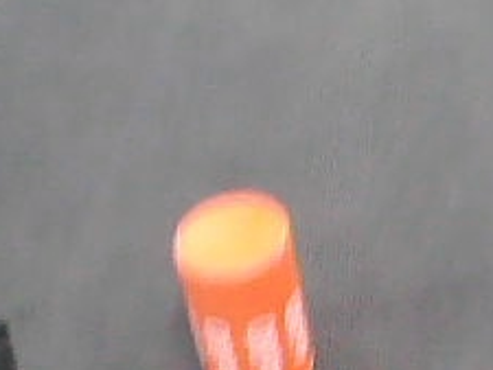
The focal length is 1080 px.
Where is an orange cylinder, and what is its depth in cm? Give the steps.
Location: (231, 250)
Endpoints: (188, 314), (300, 293)
Apparent size = √((300 - 188)² + (314 - 293)²) = 114 px
Real size ≈ 4.5 cm
Distance from the camera = focal length · real size / apparent size = 1080 · 4.5 / 114 = 42.6 cm
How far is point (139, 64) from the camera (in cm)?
67.8
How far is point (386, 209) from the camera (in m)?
0.552
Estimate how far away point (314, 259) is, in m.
0.524
